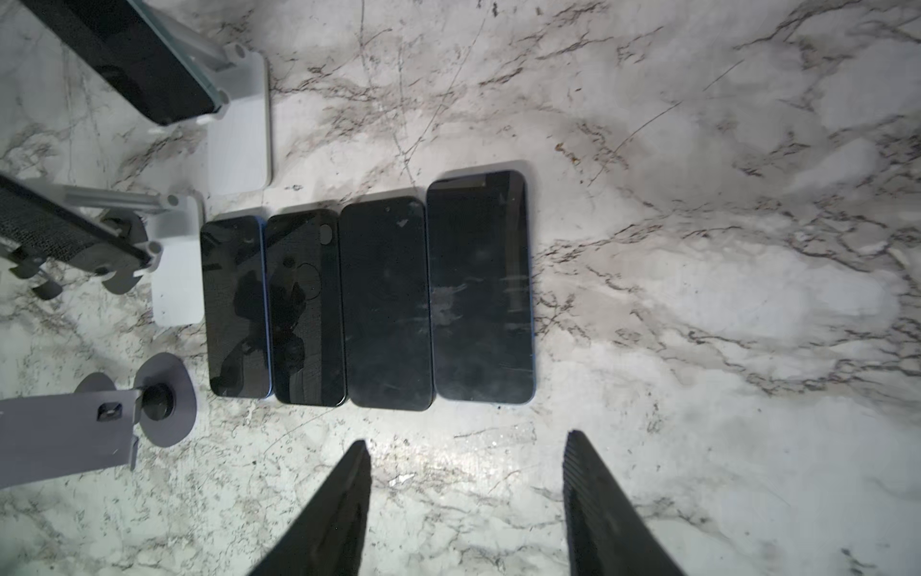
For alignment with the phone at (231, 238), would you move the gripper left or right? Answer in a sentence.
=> The phone at (231, 238) is positioned to the gripper's left.
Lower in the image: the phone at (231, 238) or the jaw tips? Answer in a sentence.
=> The jaw tips are lower in the image.
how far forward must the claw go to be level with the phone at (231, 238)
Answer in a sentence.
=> The approach depth from the fingertips to the phone at (231, 238) is about 0.205m.
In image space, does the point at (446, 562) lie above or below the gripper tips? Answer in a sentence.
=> The point at (446, 562) appears below the gripper tips in the image.
